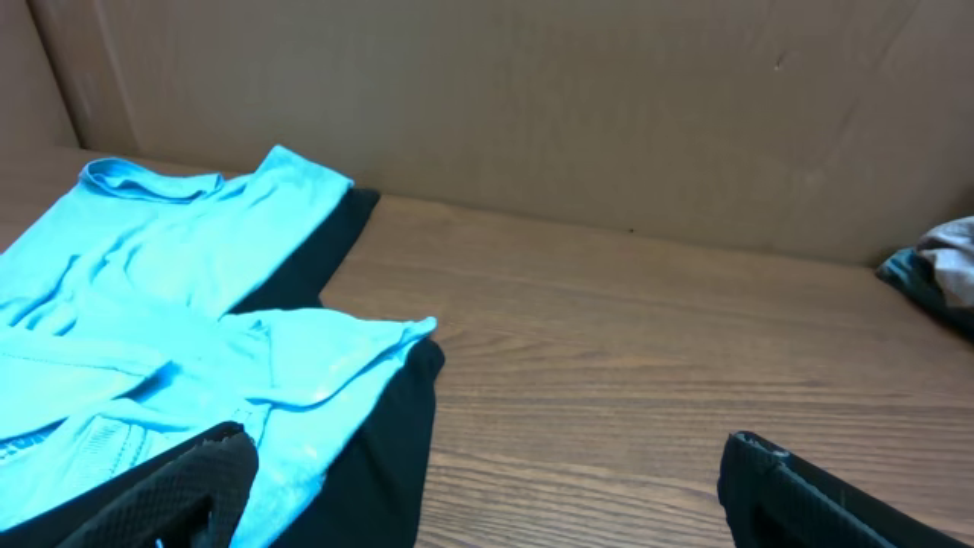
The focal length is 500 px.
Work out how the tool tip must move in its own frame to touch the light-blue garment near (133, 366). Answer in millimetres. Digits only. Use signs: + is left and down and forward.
204, 99, 159
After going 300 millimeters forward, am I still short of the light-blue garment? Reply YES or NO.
NO.
